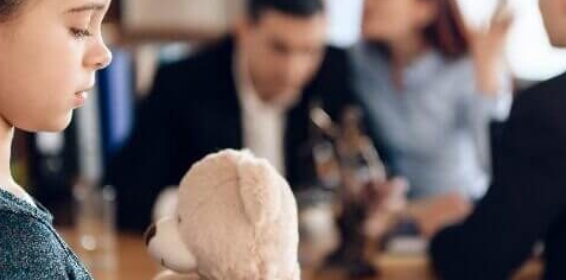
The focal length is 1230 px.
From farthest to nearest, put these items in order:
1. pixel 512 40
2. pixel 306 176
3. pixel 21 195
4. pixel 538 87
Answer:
pixel 306 176 → pixel 512 40 → pixel 538 87 → pixel 21 195

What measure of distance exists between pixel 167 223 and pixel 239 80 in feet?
5.48

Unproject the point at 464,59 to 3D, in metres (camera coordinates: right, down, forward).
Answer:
(0.45, -0.20, 3.04)

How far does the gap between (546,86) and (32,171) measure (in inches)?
47.4

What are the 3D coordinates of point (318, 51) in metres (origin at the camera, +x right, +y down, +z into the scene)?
(0.08, -0.20, 2.79)

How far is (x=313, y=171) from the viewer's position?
2396 millimetres

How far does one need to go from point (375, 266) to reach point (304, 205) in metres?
0.27

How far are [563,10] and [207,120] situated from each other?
126 cm

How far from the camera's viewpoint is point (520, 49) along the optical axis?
1.71 meters

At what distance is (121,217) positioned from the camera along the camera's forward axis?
2.28 metres

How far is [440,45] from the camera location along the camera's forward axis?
9.98 feet

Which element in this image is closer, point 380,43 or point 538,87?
point 538,87

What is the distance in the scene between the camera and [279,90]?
107 inches

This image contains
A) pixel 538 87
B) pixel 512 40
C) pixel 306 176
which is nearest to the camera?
pixel 538 87

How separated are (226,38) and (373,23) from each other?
1.55 feet

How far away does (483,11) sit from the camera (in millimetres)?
3179

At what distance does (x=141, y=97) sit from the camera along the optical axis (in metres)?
2.70

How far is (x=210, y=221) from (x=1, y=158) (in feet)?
0.55

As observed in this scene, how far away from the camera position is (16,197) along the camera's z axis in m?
0.82

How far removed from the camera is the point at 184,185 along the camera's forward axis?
96 cm

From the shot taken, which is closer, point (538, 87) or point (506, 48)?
point (538, 87)

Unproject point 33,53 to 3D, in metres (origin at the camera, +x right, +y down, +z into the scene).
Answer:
(-0.16, -0.06, 0.80)
